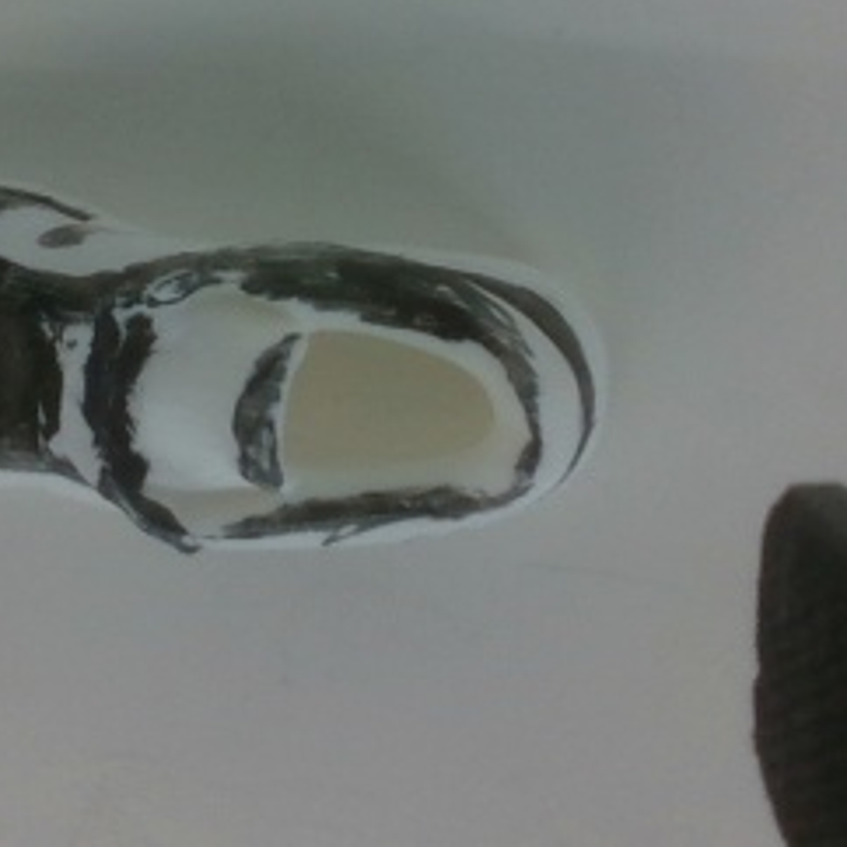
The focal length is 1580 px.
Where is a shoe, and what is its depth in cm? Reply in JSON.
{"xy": [295, 393], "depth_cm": 24.3}
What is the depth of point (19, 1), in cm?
32.0
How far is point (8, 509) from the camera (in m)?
0.320
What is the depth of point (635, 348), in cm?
30.5
